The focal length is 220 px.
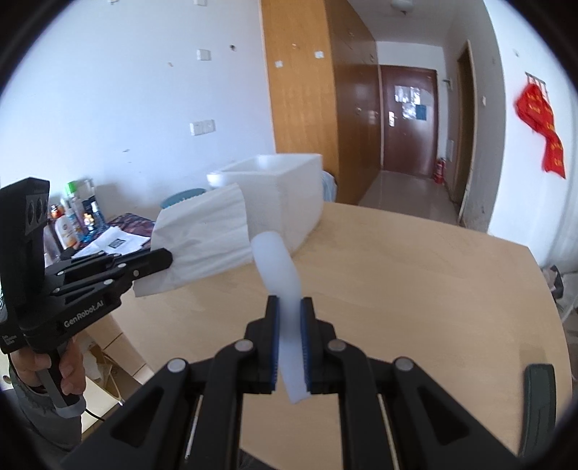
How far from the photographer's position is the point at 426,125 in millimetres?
2833

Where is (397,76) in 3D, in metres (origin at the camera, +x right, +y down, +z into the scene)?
(1.845, -2.886, 2.595)

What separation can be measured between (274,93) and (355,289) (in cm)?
183.4

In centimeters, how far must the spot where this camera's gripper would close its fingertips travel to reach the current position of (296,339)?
2.1

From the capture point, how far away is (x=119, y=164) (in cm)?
78.7

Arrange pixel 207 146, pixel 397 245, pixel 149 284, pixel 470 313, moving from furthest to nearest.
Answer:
pixel 207 146 > pixel 397 245 > pixel 470 313 > pixel 149 284

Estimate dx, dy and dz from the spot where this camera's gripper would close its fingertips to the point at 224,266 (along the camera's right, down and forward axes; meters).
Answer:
(-0.056, -0.019, 0.052)

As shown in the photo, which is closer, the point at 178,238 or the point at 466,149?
the point at 178,238

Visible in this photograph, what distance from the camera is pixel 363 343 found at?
24.4 cm

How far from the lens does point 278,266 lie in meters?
0.138

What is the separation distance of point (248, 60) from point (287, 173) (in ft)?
5.370

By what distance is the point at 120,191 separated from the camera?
834 millimetres

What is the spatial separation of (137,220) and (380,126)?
383.0 centimetres

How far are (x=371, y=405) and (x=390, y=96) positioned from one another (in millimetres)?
4232

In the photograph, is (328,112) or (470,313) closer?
(470,313)

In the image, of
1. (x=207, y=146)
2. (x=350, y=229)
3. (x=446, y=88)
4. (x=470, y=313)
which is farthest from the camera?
(x=446, y=88)

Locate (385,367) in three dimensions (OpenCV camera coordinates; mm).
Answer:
(34, 44, 65)

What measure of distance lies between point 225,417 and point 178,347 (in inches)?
10.61

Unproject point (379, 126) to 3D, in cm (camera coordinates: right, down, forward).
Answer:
(152.5, -202.1, 312.5)

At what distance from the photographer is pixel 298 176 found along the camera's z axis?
0.366 meters

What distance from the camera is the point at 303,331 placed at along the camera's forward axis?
0.305 feet

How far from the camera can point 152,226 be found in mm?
609

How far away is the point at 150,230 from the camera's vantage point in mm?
589

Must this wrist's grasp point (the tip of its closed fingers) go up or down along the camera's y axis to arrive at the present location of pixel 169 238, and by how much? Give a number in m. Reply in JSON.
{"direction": "up", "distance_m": 0.043}

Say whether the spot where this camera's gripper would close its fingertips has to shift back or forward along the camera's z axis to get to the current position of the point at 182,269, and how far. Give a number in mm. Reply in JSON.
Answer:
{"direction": "forward", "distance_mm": 44}

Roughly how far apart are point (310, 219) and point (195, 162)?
3.511 ft

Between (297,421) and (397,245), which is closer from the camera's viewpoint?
(297,421)
